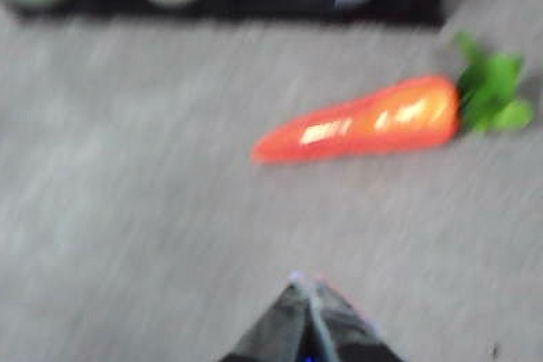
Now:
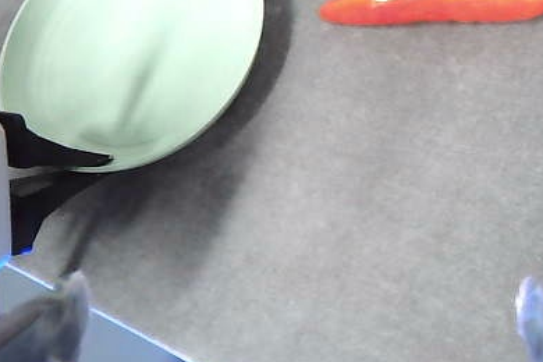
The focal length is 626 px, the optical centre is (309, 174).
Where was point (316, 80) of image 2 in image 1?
[254, 213]
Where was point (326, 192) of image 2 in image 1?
hidden
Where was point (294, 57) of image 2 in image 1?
[231, 194]
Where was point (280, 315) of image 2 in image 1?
out of view
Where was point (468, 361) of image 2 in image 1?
out of view
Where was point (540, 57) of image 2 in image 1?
[454, 176]
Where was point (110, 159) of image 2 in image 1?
hidden
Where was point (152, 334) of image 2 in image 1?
out of view
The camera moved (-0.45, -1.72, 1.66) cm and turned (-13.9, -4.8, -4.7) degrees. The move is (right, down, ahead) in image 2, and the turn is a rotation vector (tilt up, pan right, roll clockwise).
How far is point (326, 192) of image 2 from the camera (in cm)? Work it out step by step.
Same point in image 1: hidden, so can't triangulate
Depth by eye ≈ 36.4 cm
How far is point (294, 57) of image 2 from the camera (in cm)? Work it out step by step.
Same point in image 1: (231, 194)
Lens distortion: small
Corrected for the turn = (231, 194) rotated by (13.9, 4.8, 4.7) degrees = (288, 36)
Disparity in y = 36 − 57 = -21 px
Pixels from centre = 36 − 174 = -138 px
Depth = (focal length × move down − pixels from centre × move ahead) ÷ disparity = (626 × (-1.72) − (-138) × 1.66) ÷ (-21) = (-1076.72 − (-229.08)) ÷ (-21) = -847.64 ÷ (-21) = 40.4 cm
